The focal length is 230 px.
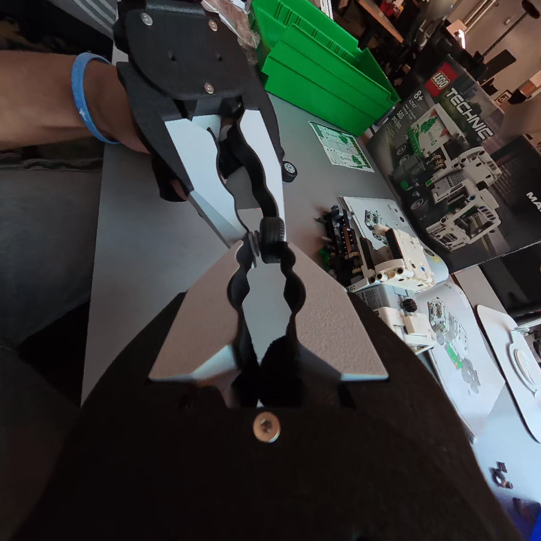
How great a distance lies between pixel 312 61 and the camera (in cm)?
38.8

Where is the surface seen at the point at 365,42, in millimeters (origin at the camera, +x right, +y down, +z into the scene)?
(1102, -2657, 2647)

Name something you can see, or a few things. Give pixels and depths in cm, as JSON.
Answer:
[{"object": "finished wheel", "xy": [289, 168], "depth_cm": 32.6}]

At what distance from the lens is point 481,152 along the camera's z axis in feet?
1.243

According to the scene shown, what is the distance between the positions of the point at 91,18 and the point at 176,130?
0.906 m

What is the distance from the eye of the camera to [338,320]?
0.266ft

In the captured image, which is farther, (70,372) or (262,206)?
(70,372)

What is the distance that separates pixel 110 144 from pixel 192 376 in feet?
0.843

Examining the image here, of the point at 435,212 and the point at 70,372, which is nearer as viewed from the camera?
the point at 70,372

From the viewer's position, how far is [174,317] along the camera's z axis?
82 millimetres

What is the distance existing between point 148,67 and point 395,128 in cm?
53.3

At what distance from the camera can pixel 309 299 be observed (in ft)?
0.297

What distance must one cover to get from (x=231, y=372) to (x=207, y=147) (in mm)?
132

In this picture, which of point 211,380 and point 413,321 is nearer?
point 211,380

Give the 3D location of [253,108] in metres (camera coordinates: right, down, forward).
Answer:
(-0.012, -0.114, 0.159)

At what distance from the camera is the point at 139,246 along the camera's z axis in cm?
19.3

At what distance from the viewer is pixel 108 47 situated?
27.93 inches

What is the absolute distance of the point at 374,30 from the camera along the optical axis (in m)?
2.526
